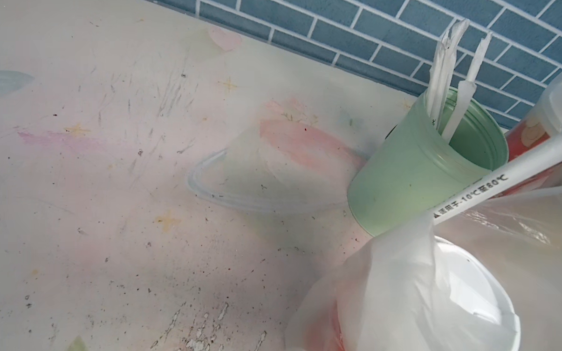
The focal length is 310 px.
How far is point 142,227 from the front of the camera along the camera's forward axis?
319 millimetres

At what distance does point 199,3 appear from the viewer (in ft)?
1.694

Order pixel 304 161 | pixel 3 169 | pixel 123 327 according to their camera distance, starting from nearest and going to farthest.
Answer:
1. pixel 123 327
2. pixel 3 169
3. pixel 304 161

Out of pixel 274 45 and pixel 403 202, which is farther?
pixel 274 45

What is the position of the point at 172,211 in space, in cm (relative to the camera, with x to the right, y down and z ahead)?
(-11.3, 3.7, 33.7)

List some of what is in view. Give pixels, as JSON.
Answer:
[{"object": "wrapped straw", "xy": [495, 182]}]

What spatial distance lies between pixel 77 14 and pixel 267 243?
1.213 feet

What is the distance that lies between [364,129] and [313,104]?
0.090m

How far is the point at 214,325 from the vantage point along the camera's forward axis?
0.952 feet

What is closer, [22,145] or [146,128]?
[22,145]

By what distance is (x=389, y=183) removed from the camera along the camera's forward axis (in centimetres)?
33.4

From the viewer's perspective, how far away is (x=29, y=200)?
11.94 inches

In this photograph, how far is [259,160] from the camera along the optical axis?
1.330ft

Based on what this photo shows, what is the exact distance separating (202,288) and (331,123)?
296 millimetres

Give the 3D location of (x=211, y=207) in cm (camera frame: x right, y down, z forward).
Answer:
(-7.5, 3.6, 35.2)

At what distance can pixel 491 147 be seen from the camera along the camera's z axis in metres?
0.306

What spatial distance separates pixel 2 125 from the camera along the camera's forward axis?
333 millimetres

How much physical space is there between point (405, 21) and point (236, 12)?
0.280 m
